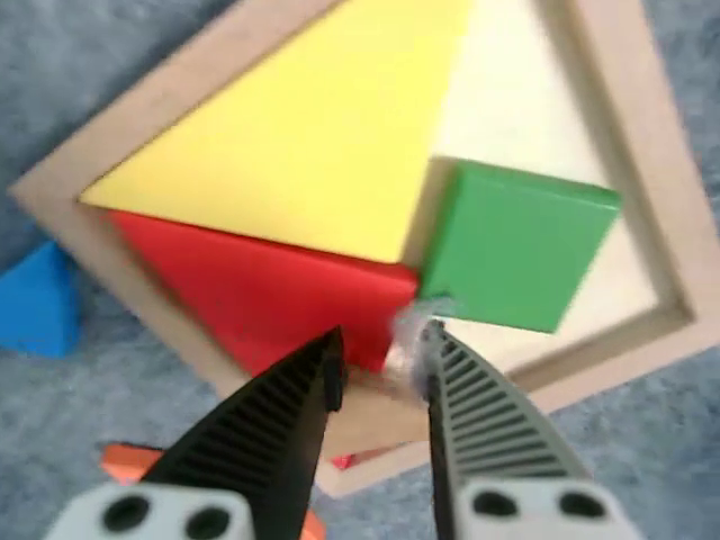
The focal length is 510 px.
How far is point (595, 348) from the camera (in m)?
0.135
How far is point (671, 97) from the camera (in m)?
0.097
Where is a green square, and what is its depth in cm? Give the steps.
Pixel: (511, 242)
Endpoints: (434, 233), (589, 264)
Size in pixels = √((589 - 434)² + (264 - 233)²) = 158 px
True size ≈ 3.5 cm
Distance = focal length · true size / size in pixels = 510 · 3.5 / 158 = 11.3 cm
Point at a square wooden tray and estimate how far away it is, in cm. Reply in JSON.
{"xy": [620, 111], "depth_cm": 9.8}
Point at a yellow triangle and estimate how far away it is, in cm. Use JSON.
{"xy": [303, 145], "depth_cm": 10.1}
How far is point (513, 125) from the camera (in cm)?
10.5
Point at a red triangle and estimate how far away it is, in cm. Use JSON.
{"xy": [258, 293], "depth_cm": 11.9}
